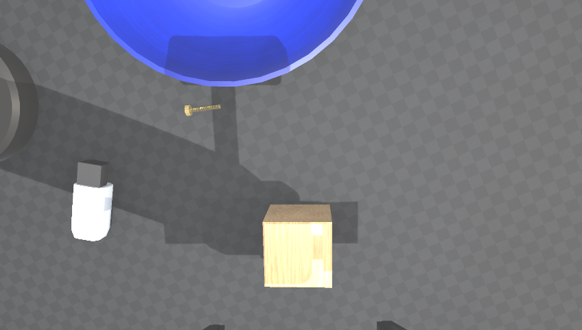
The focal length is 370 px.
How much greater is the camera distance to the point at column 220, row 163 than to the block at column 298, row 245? ~3.8 cm
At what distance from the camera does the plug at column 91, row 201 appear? ~25.2 cm
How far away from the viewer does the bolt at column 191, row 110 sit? ~25.2 cm
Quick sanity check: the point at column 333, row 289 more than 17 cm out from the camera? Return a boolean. true
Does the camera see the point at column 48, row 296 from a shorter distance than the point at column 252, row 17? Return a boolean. false
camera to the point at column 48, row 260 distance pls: ~28.2 cm
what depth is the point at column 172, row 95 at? ~25.6 cm
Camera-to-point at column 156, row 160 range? ~26.4 cm
